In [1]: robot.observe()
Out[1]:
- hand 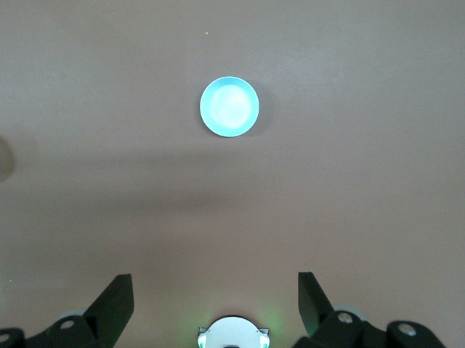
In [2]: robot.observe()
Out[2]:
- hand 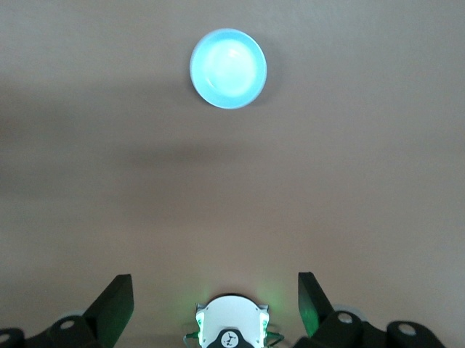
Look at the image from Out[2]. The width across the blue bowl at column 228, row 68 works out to 12.7 centimeters.
